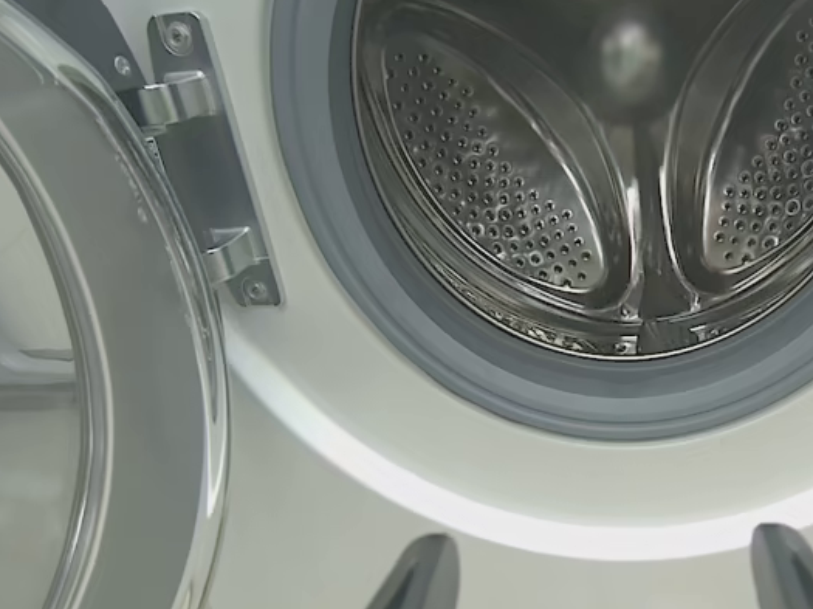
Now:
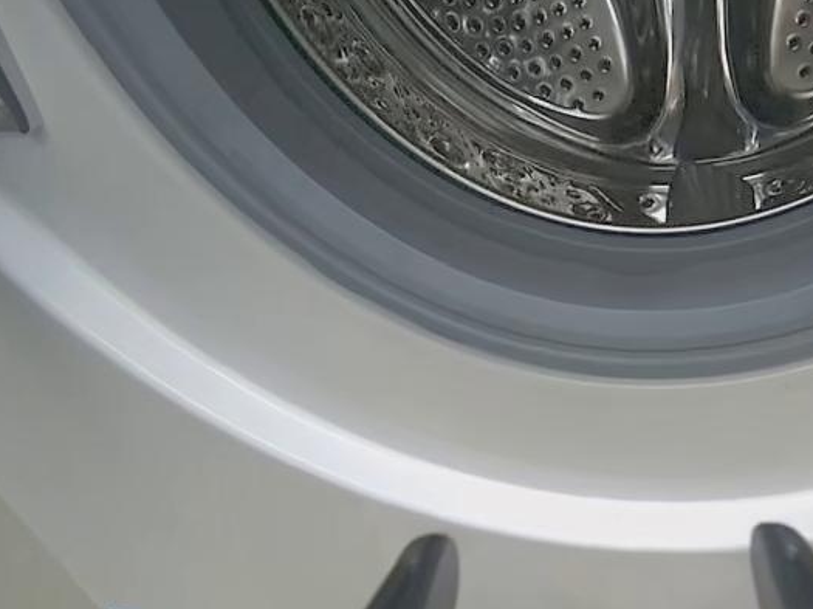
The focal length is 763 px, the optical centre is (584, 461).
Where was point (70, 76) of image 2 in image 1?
[307, 274]
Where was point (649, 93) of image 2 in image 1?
[619, 274]
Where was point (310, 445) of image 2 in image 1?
[418, 497]
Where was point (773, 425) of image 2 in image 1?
[716, 470]
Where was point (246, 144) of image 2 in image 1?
[407, 310]
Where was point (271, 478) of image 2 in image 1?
[391, 520]
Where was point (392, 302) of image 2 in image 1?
[482, 399]
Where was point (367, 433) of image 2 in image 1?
[455, 488]
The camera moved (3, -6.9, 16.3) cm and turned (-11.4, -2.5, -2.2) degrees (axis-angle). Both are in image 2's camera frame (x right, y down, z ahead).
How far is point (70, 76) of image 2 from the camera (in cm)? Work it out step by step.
Same point in image 1: (307, 274)
Lens distortion: too large to triangulate
Depth: about 22.6 cm
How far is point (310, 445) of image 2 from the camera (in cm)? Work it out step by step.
Same point in image 1: (418, 497)
Lens distortion: small
Without the rotation = (418, 497) rotated by (11.4, 2.5, 2.2) degrees = (453, 339)
Disparity in x = 453 - 310 = 143 px
Pixels from centre = 453 - 584 = -131 px
Depth = (focal length * move right - pixels from centre * move ahead) / disparity = (763 * 3 - (-131) * 16.3) / 143 = (2289 - (-2135.3)) / 143 = 4424.3 / 143 = 30.9 cm
